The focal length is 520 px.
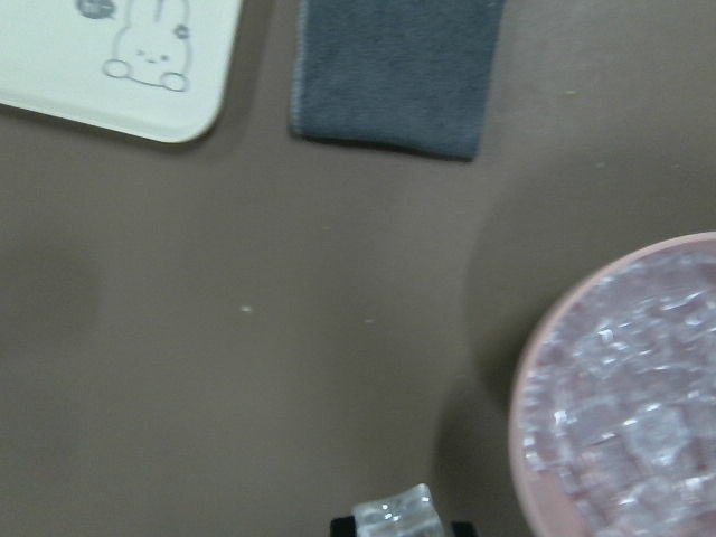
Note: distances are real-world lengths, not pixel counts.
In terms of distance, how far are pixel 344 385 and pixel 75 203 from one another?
227 mm

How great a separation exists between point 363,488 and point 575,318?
185 mm

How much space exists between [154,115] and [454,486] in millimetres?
322

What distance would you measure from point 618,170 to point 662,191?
0.101 ft

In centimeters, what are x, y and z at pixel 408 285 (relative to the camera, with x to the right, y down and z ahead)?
(3.3, 1.3, 34.4)

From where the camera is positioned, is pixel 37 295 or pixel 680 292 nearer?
pixel 680 292

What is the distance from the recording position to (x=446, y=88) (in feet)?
1.071

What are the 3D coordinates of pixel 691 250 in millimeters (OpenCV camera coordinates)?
(162, -8, 252)

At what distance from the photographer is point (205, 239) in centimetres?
35.5

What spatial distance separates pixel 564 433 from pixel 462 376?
75 millimetres

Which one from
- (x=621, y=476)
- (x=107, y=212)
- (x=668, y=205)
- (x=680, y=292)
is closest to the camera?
(x=680, y=292)

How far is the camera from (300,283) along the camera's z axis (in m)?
0.351

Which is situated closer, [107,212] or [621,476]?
[621,476]

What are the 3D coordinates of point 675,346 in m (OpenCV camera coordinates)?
(0.169, 0.043, 0.276)

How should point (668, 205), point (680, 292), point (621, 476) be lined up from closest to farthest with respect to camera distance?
point (680, 292)
point (621, 476)
point (668, 205)

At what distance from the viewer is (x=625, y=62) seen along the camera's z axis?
12.80 inches

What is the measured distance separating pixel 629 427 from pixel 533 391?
61 millimetres

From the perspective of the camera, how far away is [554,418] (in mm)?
283

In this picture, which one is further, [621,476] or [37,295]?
[37,295]

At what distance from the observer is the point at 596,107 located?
328 mm

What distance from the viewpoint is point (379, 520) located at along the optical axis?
0.148m

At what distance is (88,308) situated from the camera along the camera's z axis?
14.36 inches

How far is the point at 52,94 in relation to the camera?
0.358 metres
